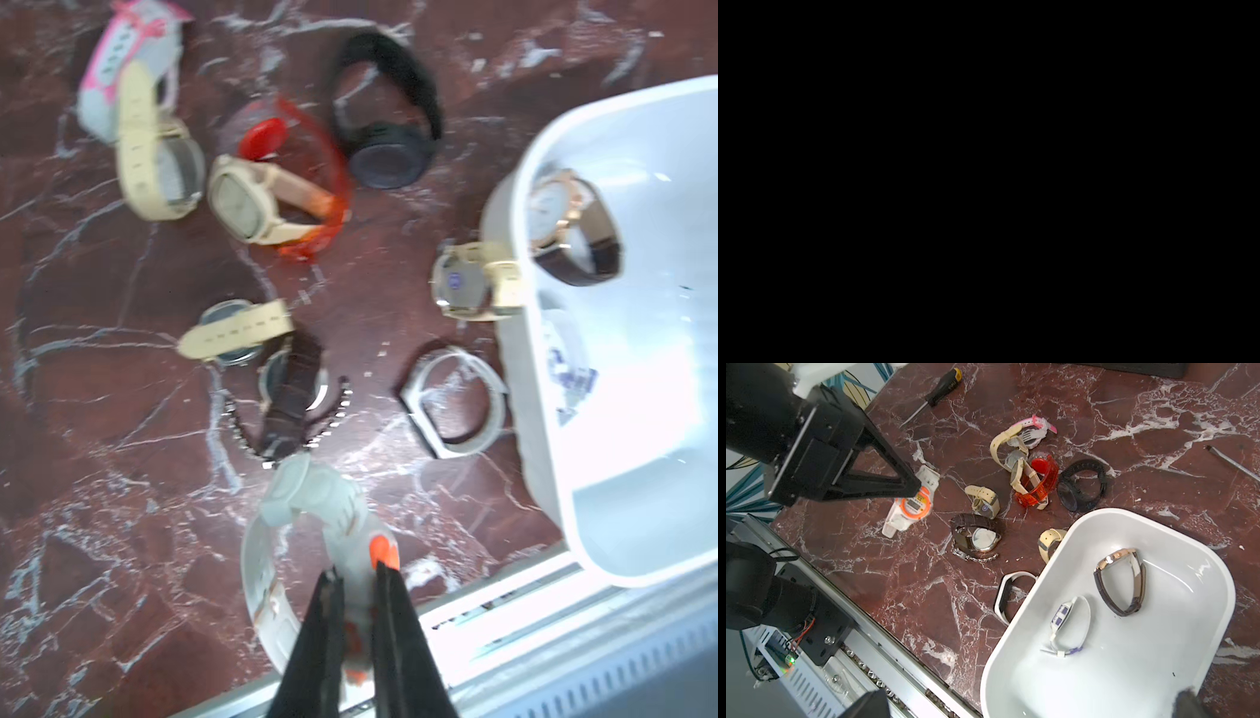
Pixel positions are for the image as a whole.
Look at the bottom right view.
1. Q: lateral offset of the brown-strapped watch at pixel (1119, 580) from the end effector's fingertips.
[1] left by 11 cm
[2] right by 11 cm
2
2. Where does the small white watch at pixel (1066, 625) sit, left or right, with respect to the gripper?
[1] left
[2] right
2
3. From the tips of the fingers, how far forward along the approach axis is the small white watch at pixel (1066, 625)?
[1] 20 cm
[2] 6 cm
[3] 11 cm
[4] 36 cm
1
